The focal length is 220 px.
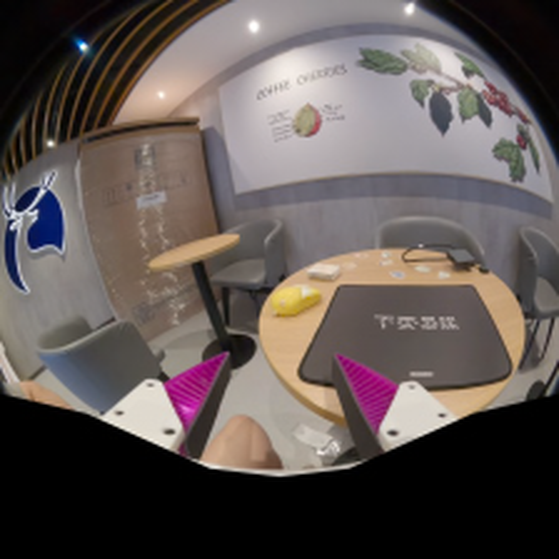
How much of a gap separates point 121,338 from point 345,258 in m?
0.821

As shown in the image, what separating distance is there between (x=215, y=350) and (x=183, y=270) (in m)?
0.866

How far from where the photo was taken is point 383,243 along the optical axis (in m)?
0.968

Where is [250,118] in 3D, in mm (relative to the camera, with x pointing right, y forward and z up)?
(-240, 1429, 1320)

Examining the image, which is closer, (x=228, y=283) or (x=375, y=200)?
(x=375, y=200)

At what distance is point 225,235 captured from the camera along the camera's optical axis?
1314 mm

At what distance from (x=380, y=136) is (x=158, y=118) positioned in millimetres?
1791

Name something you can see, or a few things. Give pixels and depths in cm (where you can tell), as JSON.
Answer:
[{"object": "grey chair", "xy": [113, 365], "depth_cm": 57.3}, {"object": "round wooden table", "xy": [350, 275], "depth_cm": 47.9}, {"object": "glass partition", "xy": [126, 213]}]

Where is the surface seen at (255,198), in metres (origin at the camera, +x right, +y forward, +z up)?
(-0.211, 1.823, 0.705)

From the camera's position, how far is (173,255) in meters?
1.102

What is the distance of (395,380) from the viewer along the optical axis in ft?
0.641

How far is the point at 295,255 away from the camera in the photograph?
6.124 feet

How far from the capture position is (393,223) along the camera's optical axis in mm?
1082

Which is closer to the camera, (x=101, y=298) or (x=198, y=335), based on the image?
(x=198, y=335)

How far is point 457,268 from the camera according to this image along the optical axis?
1.291 feet

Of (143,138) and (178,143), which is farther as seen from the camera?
(178,143)

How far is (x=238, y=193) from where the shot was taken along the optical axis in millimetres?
1871

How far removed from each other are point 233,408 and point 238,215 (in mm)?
1652
